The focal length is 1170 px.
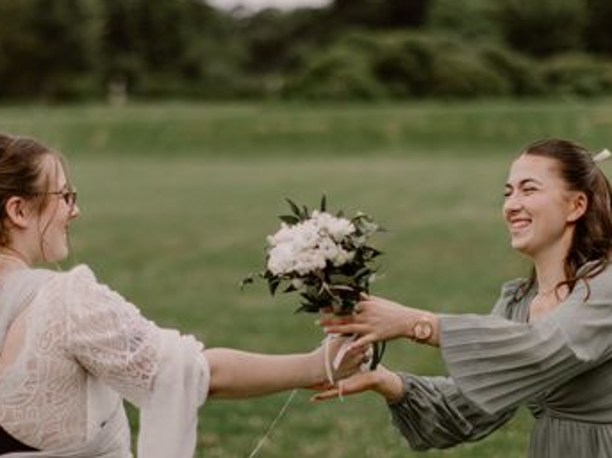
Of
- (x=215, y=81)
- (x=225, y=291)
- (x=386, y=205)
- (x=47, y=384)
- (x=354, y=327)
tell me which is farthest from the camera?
(x=215, y=81)

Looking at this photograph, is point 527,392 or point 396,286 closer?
point 527,392

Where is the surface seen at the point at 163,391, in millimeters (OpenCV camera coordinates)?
(-388, 442, 3166)

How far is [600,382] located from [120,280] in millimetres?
13328

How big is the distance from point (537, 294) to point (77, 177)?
28624 mm

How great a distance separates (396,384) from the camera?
3.71 m

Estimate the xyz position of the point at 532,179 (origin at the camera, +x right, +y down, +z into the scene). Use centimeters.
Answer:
(72, -16, 372)

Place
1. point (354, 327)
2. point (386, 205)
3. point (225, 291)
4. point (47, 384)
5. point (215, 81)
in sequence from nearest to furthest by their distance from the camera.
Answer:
point (47, 384), point (354, 327), point (225, 291), point (386, 205), point (215, 81)

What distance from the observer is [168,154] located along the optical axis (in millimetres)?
37708

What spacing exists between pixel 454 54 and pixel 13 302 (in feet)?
154

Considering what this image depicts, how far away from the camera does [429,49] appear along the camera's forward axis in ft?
160

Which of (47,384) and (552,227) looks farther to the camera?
(552,227)

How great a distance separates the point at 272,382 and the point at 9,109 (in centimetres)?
4552

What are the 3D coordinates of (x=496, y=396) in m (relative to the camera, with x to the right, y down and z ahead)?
(0.55, 0.49, 3.38)

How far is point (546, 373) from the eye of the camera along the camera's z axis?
3.35 meters

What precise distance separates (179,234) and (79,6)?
45.9 metres

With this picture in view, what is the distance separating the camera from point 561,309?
3.43 meters

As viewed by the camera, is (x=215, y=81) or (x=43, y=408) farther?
(x=215, y=81)

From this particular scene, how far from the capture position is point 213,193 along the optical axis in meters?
26.9

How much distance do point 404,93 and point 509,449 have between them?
3939 centimetres

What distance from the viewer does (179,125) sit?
40.5 metres

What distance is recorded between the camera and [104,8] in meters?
74.6

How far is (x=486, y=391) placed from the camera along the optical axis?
339cm
